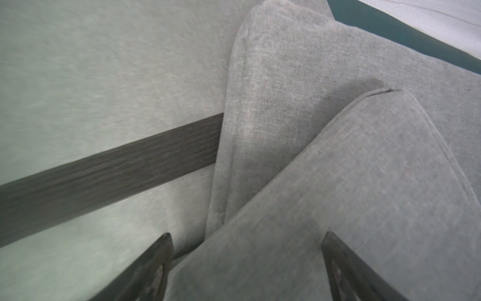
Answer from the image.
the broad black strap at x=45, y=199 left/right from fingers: left by 133 mm
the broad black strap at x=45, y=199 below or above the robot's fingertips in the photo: above
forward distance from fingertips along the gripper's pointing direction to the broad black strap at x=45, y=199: 23 mm
